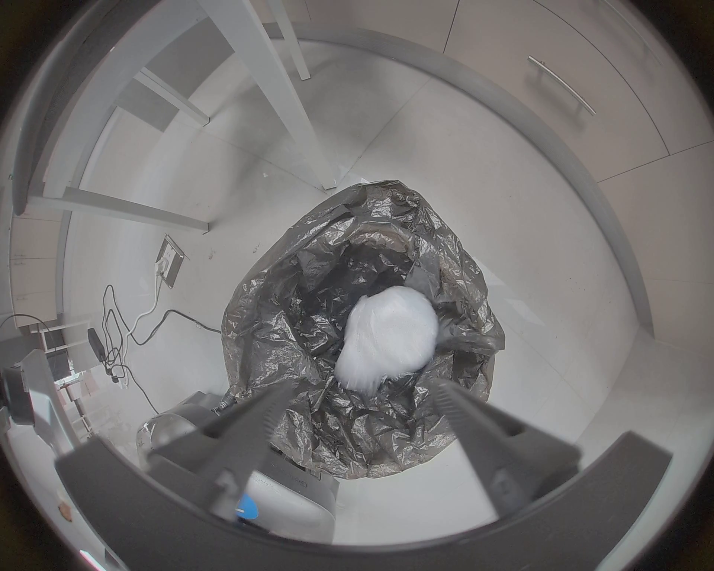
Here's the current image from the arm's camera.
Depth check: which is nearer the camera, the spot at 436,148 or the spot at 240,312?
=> The spot at 240,312.
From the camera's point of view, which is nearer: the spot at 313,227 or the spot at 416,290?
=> The spot at 313,227.
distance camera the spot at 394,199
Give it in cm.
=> 13.7 centimeters.
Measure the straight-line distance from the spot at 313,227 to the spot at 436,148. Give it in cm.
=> 40.0 centimeters.
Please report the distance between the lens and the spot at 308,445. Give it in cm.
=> 14.1 centimeters.
